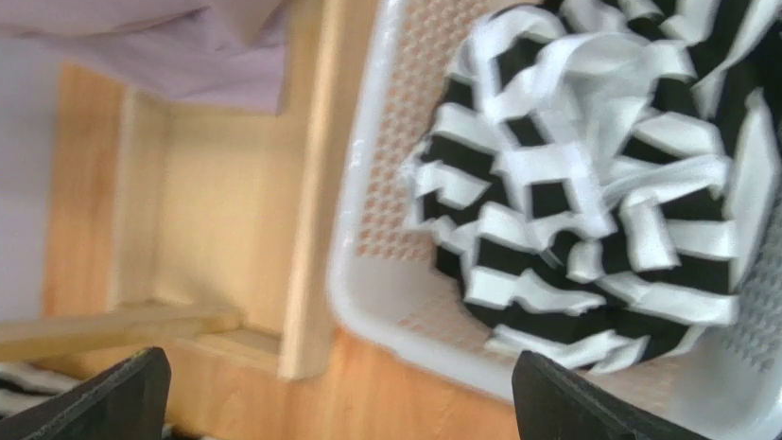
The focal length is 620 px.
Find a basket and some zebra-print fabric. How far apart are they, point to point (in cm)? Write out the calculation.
Basket: pixel (724, 389), depth: about 32.0 cm
Zebra-print fabric: pixel (594, 165), depth: about 31.3 cm
Difference in the image plane: about 13.7 cm
Depth difference = 32.0 - 31.3 = 0.7 cm
Total distance = sqrt(difference in the image plane^2 + depth difference^2) = sqrt(13.7^2 + 0.7^2) = 13.7 cm
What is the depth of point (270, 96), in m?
0.55
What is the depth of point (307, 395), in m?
0.56
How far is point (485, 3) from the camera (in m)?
0.43
